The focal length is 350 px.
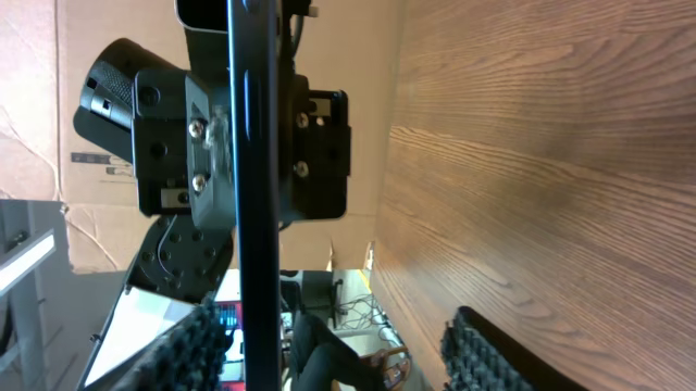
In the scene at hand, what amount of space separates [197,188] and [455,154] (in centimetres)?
50.1

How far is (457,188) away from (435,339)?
0.26 m

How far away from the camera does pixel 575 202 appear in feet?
1.19

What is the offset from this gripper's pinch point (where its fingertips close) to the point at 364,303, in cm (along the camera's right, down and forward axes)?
(19.9, 105.7, 341.2)

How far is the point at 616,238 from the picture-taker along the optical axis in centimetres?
32.1

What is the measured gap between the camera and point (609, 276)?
326 millimetres

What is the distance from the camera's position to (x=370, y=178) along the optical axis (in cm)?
88.0

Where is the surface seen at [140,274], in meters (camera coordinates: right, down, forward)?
(-0.141, 0.056, 0.242)

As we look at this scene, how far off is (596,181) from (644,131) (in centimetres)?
5.9

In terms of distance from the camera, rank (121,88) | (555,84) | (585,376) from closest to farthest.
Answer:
1. (121,88)
2. (585,376)
3. (555,84)

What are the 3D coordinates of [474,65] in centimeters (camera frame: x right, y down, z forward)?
(20.0, -19.7, 54.0)

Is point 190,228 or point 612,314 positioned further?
point 612,314

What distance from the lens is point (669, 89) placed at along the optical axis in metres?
0.29

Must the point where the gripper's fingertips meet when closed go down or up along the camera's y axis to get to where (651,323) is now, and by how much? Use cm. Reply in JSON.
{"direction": "down", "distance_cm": 7.3}

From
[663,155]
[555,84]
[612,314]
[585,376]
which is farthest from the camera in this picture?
[555,84]

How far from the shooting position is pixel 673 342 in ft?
0.91

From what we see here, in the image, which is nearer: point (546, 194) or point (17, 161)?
point (546, 194)

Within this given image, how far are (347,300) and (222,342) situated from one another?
157.83 inches

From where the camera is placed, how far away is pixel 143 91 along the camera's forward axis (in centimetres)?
15.3

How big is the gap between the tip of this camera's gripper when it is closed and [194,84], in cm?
10.0

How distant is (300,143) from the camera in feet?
0.54

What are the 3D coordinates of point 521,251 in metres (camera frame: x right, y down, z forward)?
(0.216, 0.071, 0.430)

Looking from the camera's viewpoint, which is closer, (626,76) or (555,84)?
(626,76)

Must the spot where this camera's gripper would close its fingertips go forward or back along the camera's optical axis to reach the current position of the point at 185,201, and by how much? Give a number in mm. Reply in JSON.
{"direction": "forward", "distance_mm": 77}

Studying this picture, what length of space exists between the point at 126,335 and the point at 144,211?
130 mm

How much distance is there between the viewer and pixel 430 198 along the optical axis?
64.6cm

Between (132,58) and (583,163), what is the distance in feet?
1.33
